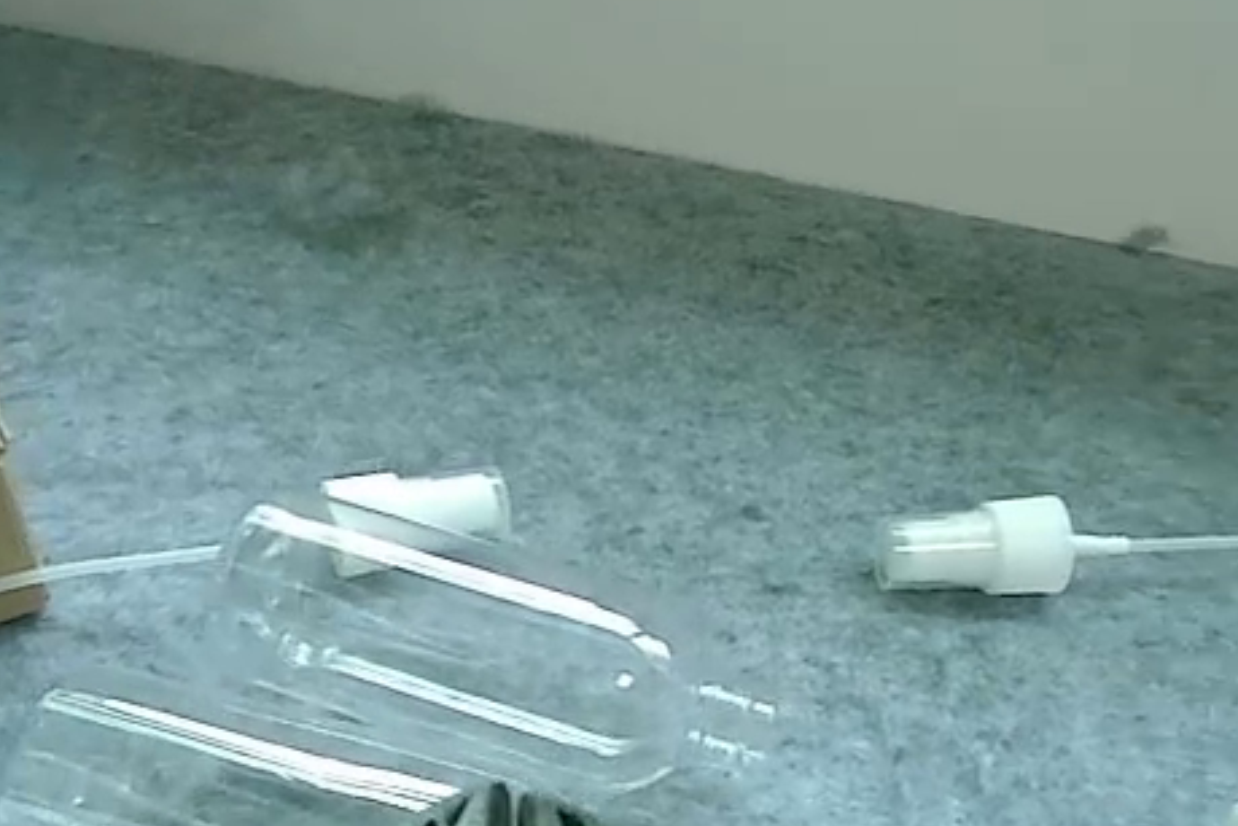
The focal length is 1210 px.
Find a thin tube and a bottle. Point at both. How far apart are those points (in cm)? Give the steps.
Thin tube: pixel (154, 560), depth ≈ 28.0 cm
Bottle: pixel (448, 647), depth ≈ 26.6 cm
Gap across the image ≈ 7.2 cm
Depth gap = 28.0 - 26.6 = 1.4 cm
Total distance = √(gap across the image² + depth gap²) = √(7.2² + 1.4²) = 7.3 cm
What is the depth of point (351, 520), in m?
0.265
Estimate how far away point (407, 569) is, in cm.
28.0
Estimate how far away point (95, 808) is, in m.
0.232
